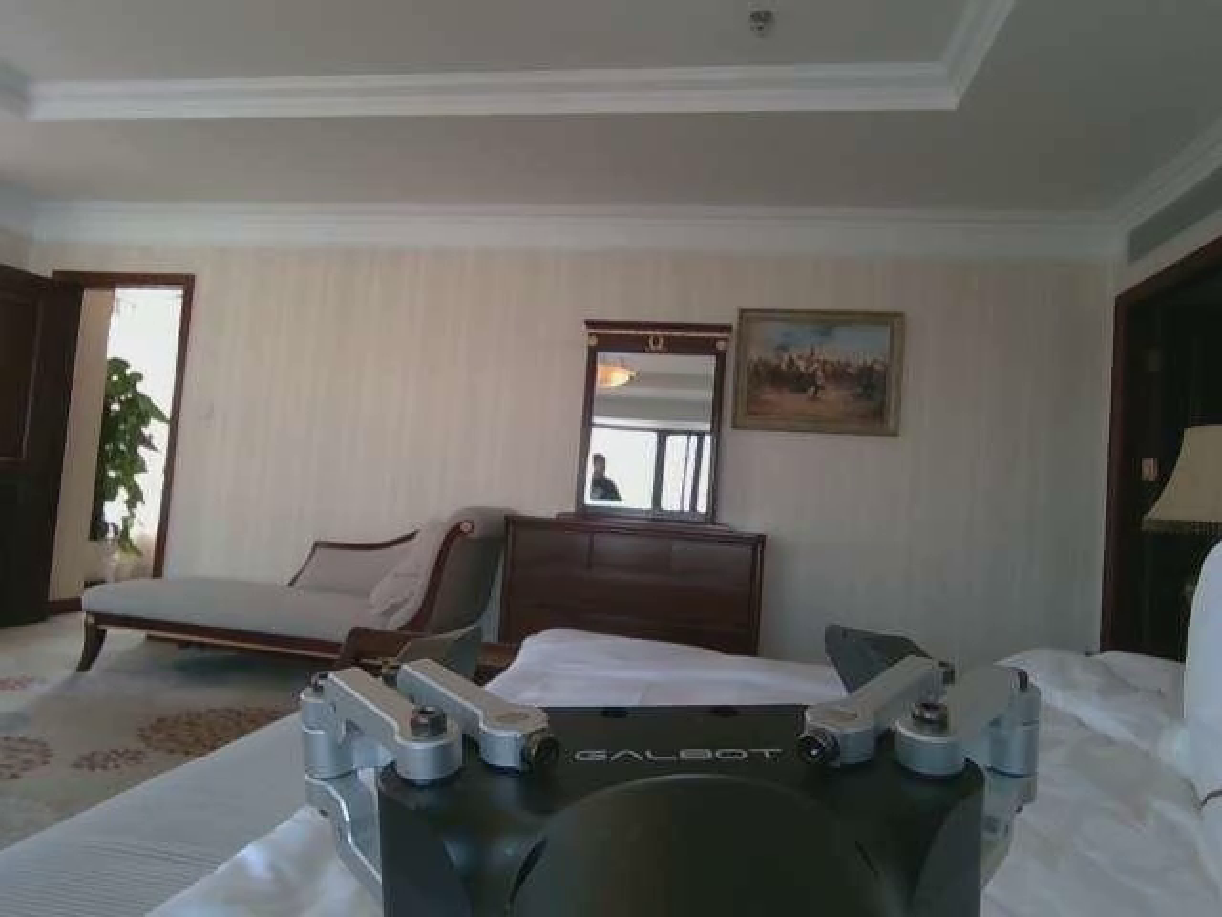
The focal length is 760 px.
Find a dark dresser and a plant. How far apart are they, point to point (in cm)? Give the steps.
Dark dresser: at (659, 581), depth ≈ 329.9 cm
Plant: at (128, 409), depth ≈ 469.7 cm
Difference across the image ≈ 335.3 cm
Depth difference = 469.7 − 329.9 = 139.8 cm
Straight-line distance = √(difference across the image² + depth difference²) = √(335.3² + 139.8²) = 363.3 cm
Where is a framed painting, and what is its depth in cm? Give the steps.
Position in the image: (812, 371)
Edge pixels: (735, 368), (901, 374)
Apparent size = √((901 − 735)² + (374 − 368)²) = 166 px
Actual size ≈ 80.3 cm
Distance = focal length × actual size ÷ apparent size = 760 × 80.3 ÷ 166 = 367.6 cm
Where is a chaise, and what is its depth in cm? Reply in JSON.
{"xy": [422, 581], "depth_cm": 322.3}
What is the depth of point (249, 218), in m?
4.247
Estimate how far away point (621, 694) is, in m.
1.297
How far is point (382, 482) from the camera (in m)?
4.040
